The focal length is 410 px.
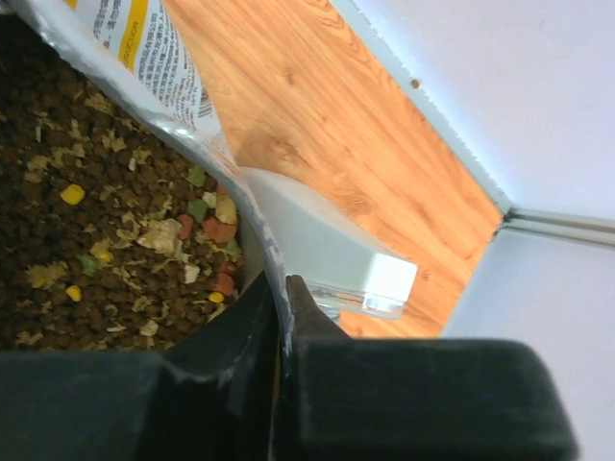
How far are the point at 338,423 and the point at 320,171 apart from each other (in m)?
0.42

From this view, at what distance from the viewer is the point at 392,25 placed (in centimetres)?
44.8

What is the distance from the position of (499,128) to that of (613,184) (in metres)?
0.15

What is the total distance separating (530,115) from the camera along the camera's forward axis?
1.509ft

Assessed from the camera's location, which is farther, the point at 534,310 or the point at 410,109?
the point at 534,310

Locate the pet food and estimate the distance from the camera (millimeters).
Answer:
[18, 192], 187 millimeters

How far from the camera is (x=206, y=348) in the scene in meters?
0.08

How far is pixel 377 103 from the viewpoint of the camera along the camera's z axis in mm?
467

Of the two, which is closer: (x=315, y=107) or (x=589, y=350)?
(x=315, y=107)

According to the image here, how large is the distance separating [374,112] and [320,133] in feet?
0.25

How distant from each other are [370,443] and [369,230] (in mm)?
470

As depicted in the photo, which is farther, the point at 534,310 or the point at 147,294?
the point at 534,310

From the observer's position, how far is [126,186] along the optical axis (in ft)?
0.71

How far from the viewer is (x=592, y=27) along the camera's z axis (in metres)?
0.33

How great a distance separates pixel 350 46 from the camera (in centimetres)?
43.6

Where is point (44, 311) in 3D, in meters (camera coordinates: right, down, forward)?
(-0.135, 0.042, 0.206)

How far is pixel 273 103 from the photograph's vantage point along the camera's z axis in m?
0.40

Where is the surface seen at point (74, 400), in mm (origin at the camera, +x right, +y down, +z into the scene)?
(-18, 13, 31)
